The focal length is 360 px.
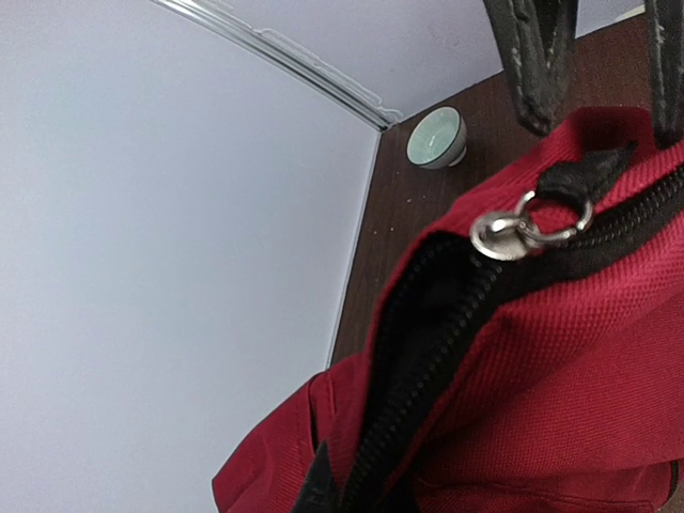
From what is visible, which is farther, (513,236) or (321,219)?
(321,219)

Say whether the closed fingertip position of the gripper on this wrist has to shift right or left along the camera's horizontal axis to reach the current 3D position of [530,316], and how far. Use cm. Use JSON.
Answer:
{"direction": "right", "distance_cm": 2.7}

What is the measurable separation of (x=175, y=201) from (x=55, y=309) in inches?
10.41

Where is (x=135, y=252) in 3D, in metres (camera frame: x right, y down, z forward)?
(-0.338, -0.023, 0.493)

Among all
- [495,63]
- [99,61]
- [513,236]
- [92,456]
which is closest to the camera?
[513,236]

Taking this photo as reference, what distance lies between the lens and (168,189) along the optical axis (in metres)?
0.532

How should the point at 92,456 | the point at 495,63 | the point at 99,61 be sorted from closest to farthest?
the point at 92,456, the point at 99,61, the point at 495,63

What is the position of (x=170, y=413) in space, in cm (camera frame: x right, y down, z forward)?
(-28.9, 23.2, 49.2)

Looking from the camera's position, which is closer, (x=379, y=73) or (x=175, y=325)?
(x=175, y=325)

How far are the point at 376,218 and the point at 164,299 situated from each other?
411 mm

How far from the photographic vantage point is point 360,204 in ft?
2.481

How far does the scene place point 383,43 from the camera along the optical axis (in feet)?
1.991

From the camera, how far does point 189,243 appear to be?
54.7 centimetres

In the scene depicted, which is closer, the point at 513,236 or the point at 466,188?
the point at 513,236

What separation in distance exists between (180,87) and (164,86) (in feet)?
0.102

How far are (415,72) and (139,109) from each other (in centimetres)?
54.0

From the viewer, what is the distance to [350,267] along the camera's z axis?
0.699 m

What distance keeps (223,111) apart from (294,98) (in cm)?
16.3

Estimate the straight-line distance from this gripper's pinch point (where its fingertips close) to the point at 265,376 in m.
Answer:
0.540

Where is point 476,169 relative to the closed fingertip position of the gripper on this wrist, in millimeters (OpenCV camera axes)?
(189, -202, 416)

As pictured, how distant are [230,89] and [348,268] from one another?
427mm

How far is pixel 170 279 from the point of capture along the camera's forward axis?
522 millimetres

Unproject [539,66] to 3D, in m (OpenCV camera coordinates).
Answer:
(0.044, -0.047, 0.067)

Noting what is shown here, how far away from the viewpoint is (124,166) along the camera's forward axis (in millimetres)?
490

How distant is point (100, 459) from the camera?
1.350 ft

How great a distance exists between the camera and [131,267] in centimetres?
48.8

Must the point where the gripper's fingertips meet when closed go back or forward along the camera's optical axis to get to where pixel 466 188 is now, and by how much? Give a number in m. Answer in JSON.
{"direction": "forward", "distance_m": 0.421}
